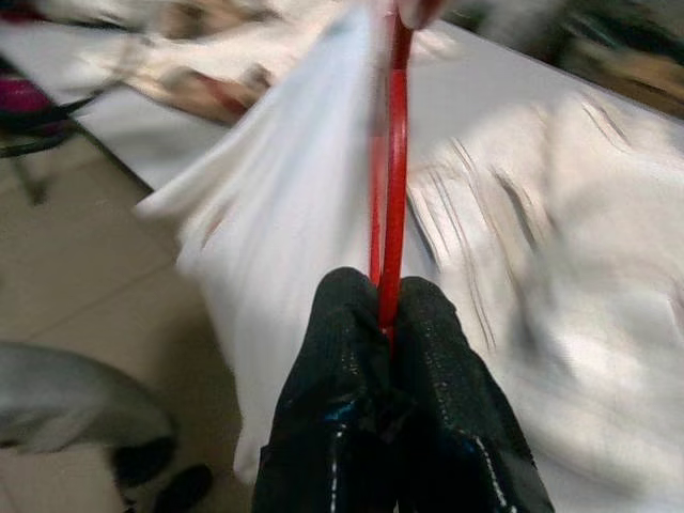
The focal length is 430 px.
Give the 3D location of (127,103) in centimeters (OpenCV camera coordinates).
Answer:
(-23.9, -16.6, 48.5)

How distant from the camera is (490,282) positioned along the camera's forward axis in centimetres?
35.3

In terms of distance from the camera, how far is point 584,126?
0.466 m

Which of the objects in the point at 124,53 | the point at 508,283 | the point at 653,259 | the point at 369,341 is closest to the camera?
the point at 369,341

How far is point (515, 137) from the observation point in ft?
1.492

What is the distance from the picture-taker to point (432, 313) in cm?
7.6

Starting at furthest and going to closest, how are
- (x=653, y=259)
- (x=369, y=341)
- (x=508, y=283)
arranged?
(x=508, y=283), (x=653, y=259), (x=369, y=341)

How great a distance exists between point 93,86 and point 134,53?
0.078 metres

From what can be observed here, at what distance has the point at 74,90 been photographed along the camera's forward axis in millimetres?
489

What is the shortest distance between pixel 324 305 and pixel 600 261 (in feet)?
0.760

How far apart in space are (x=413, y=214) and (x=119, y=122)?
325 mm

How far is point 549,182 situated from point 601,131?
4.75 inches

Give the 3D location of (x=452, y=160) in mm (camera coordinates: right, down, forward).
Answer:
(110, -89, 427)

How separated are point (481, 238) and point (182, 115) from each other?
0.346 m

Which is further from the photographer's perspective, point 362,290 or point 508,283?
point 508,283

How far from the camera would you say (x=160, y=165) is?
42.4 cm

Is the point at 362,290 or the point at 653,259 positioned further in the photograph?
the point at 653,259

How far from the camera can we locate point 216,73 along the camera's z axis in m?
0.534

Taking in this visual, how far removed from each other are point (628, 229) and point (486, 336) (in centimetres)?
11.6

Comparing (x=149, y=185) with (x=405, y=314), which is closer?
(x=405, y=314)

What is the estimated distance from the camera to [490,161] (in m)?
0.432

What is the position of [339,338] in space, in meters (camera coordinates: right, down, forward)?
(0.000, 0.013, 0.066)

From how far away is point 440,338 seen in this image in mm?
70
